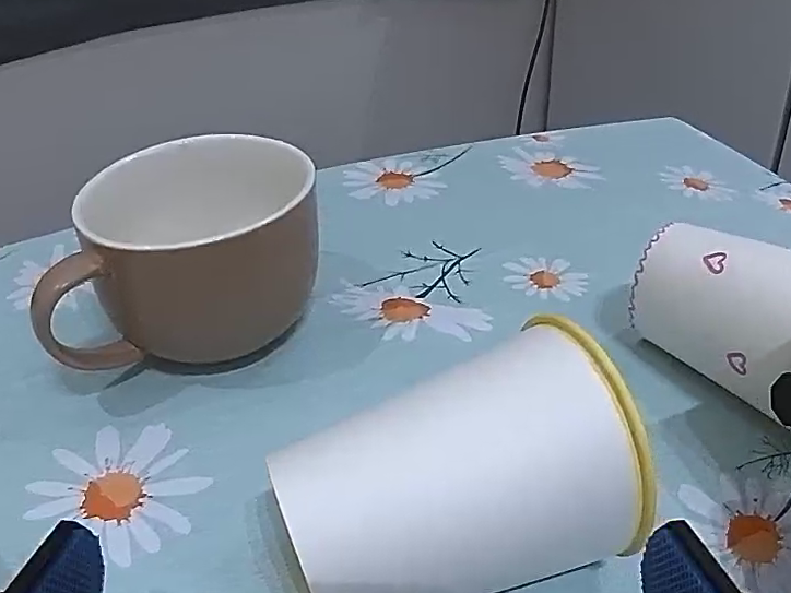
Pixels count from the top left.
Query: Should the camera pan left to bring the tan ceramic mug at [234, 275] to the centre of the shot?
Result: yes
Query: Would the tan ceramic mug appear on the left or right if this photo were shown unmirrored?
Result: left
